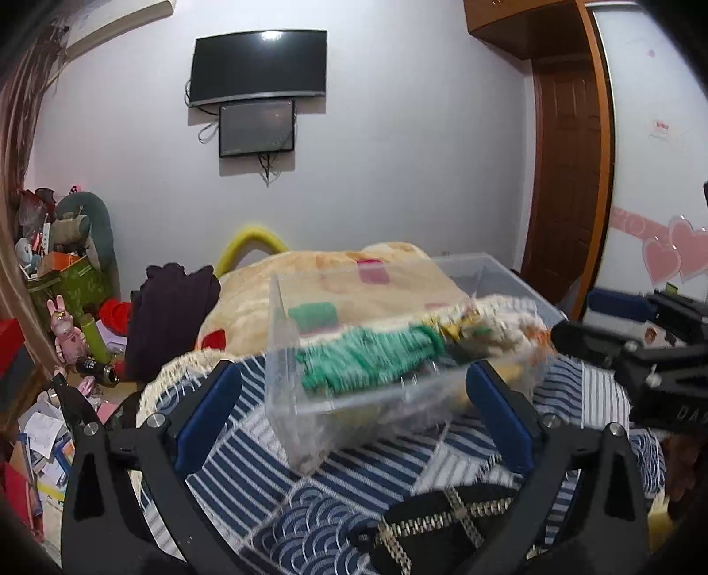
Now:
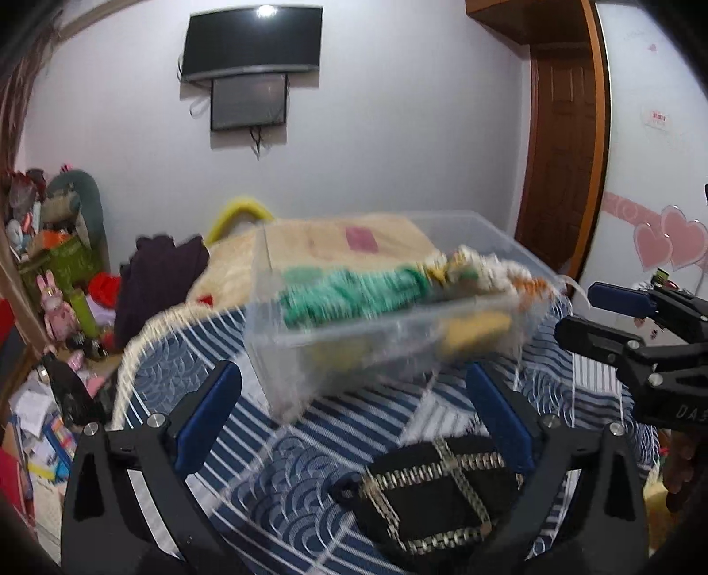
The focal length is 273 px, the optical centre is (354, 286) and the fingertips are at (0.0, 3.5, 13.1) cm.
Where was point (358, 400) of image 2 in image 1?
[373, 453]
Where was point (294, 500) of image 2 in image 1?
[314, 544]
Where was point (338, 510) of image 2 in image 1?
[355, 552]
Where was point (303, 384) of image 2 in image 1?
[321, 438]
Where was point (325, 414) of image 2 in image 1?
[342, 466]
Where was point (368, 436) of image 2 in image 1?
[384, 486]
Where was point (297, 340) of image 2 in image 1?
[316, 409]
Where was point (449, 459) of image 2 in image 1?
[459, 507]
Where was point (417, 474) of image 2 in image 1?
[429, 523]
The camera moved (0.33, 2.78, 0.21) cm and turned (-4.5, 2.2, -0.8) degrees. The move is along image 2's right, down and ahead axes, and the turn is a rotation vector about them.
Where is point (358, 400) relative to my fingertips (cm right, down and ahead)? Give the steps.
Match in image 1: (373, 453)
Lens distortion: too large to triangulate
Estimated depth ≈ 18.3 cm
Right of the camera ≈ 0.3 cm
Down from the camera ≈ 8.2 cm
From the fingertips = (right, down, depth) − fingertips = (0.3, 8.2, 18.3) − (0.0, 3.5, 13.1) = (0.3, 4.7, 5.2) cm
If I closed now, would that point be between the fingertips? no
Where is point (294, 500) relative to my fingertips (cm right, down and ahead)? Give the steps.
Match in image 1: (314, 544)
Lens distortion: too large to triangulate
Estimated depth ≈ 12.6 cm
Right of the camera ≈ -3.7 cm
Down from the camera ≈ 13.1 cm
From the fingertips = (right, down, depth) − fingertips = (-3.7, 13.1, 12.6) − (0.0, 3.5, 13.1) = (-3.7, 9.6, -0.5) cm
If I closed now, would that point be between the fingertips? no
